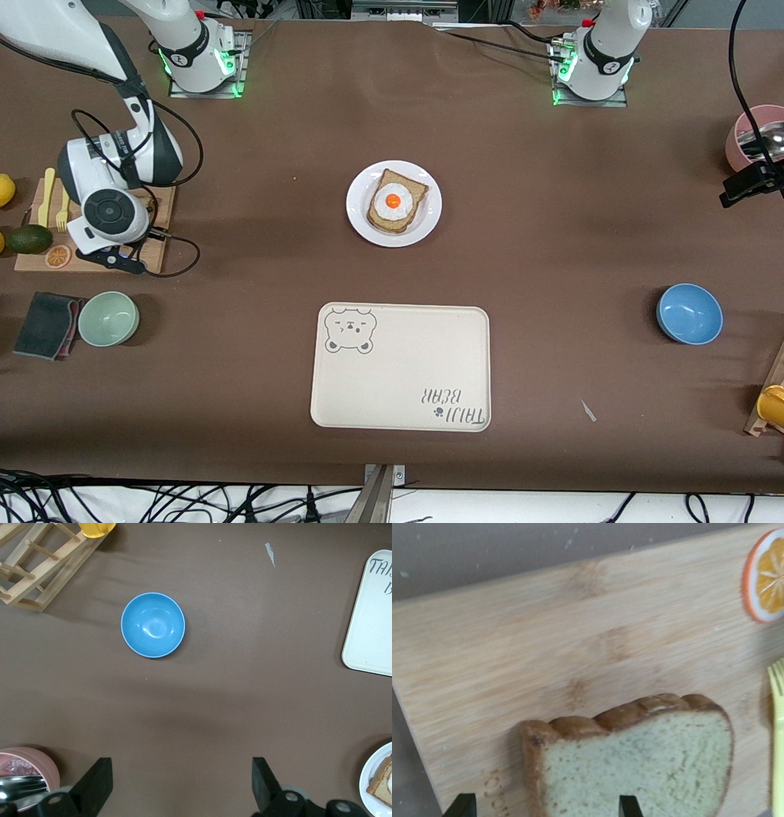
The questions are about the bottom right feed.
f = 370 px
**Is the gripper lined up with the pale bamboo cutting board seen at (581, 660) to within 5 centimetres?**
No.

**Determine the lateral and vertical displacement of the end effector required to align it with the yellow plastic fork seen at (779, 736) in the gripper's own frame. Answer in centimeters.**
right: 17.4, then up: 0.1

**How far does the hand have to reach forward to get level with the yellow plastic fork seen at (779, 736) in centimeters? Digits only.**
12.1

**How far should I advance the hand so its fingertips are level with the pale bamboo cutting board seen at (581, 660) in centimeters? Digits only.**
3.4

